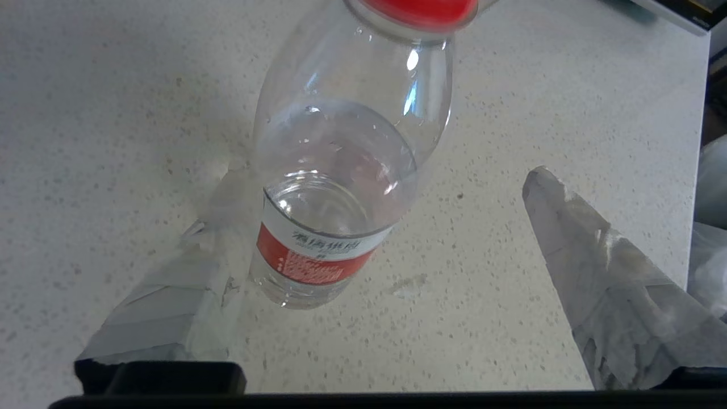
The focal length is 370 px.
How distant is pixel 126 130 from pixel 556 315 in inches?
12.20

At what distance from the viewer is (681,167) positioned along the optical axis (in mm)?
367

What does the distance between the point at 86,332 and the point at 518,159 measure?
311 millimetres

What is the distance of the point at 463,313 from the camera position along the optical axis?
23.4 cm

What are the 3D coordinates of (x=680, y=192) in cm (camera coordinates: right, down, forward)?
(30.7, -1.3, 35.1)

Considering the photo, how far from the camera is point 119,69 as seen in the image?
0.810 ft

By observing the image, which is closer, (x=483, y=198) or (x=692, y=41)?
(x=483, y=198)

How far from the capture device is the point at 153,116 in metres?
0.239

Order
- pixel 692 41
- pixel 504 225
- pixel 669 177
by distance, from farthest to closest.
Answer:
1. pixel 692 41
2. pixel 669 177
3. pixel 504 225

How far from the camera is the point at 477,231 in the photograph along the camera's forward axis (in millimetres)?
262

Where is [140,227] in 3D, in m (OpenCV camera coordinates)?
(-0.129, 0.013, 0.210)

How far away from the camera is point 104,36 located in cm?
25.4

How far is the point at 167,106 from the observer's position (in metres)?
0.244

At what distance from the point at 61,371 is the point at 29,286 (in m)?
0.047

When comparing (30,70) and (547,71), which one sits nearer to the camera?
(30,70)

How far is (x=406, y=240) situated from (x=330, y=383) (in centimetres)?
9.9

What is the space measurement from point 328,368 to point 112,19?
283mm

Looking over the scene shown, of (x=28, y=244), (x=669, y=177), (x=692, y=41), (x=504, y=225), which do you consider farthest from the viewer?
(x=692, y=41)

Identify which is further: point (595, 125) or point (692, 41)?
point (692, 41)

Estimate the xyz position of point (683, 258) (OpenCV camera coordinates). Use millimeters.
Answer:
(278, 46, 315)

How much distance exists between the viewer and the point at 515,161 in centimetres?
30.1

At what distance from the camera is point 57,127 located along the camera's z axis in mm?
221

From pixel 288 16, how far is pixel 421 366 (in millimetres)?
283
